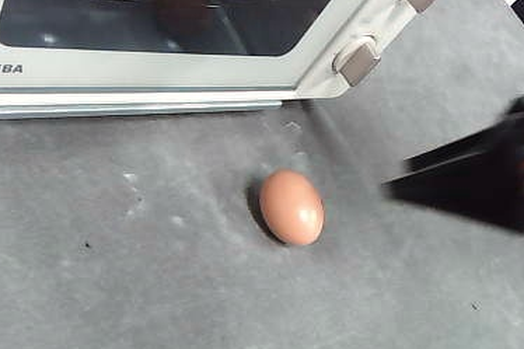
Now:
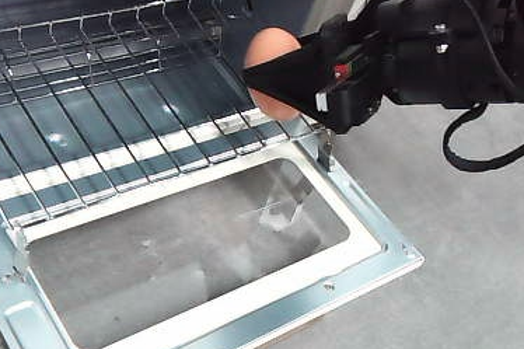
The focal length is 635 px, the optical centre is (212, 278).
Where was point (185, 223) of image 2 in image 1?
[169, 166]
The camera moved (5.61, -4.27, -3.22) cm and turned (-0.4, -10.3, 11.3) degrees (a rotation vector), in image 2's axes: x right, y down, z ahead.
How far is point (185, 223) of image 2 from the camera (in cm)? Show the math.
In image 1: (169, 166)
Lens distortion: small
Corrected for the turn = (169, 166) rotated by (0.4, 10.3, -11.3) degrees = (261, 161)
Parallax in x = 261 - 185 = 76 px
Pixels from centre = 261 - 212 = 49 px
Depth = (focal length * move right - pixels from centre * move ahead) / parallax = (635 * 5.61 - 49 * (-3.22)) / 76 = (3562.35 - (-157.78)) / 76 = 3720.13 / 76 = 48.9 cm
